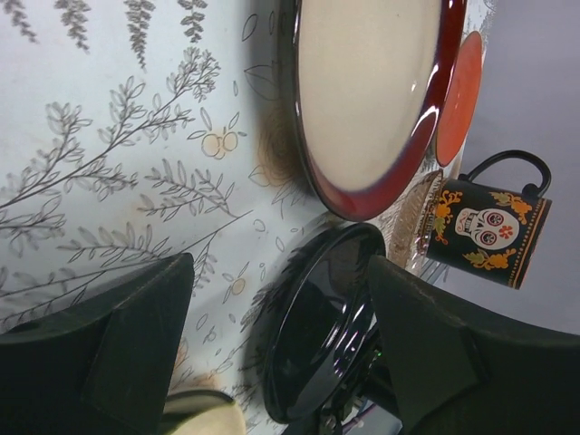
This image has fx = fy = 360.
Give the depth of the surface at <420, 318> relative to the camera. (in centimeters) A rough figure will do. 9 cm
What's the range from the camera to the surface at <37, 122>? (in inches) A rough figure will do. 4 in
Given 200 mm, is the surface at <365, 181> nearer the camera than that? No
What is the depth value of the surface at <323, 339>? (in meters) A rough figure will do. 0.27 m
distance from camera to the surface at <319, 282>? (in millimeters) 235 mm
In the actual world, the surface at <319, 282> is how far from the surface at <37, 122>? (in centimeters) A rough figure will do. 18 cm
